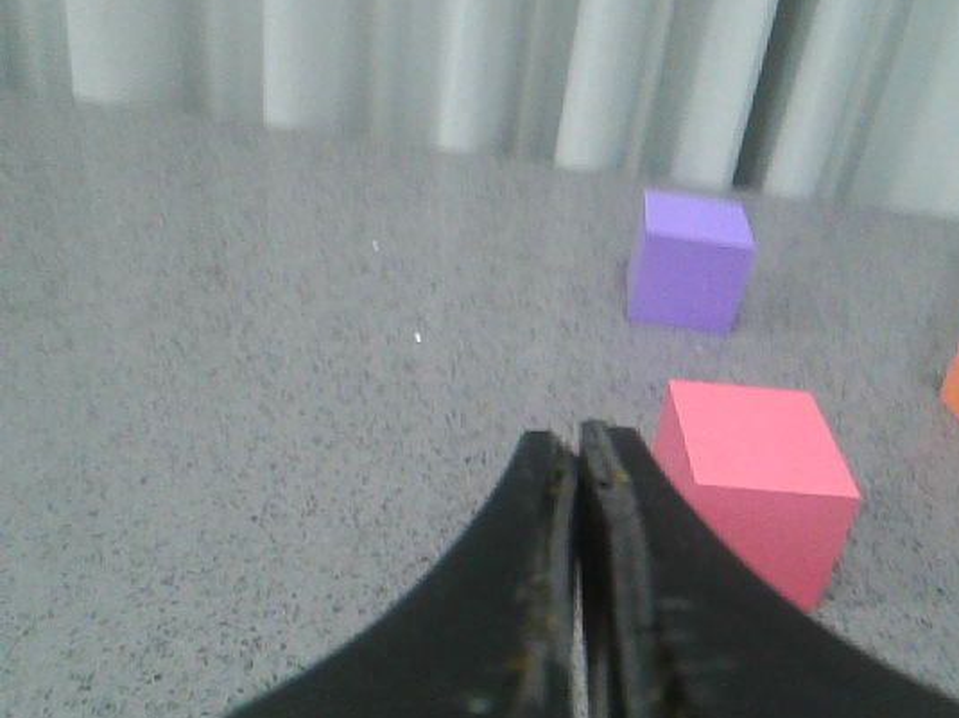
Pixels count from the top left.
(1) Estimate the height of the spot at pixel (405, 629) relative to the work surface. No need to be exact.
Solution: about 20 centimeters
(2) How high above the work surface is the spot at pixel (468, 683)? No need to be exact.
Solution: about 20 centimeters
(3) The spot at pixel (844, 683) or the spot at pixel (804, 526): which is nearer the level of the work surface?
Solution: the spot at pixel (804, 526)
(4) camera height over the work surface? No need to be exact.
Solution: about 26 centimeters
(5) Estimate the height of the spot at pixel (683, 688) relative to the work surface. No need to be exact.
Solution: about 20 centimeters
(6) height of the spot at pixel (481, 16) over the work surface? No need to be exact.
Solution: about 10 centimeters
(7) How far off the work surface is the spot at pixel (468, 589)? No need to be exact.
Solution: about 19 centimeters
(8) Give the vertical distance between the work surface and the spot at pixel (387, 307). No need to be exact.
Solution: about 0 centimeters
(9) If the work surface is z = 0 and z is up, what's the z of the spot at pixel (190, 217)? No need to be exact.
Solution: about 0 centimeters
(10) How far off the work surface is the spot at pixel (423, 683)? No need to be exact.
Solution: about 20 centimeters
